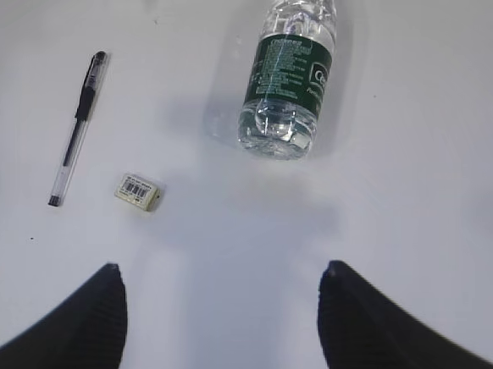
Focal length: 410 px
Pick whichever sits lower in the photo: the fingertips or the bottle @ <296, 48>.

the fingertips

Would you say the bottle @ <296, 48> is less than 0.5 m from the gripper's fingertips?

yes

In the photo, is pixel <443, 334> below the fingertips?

yes

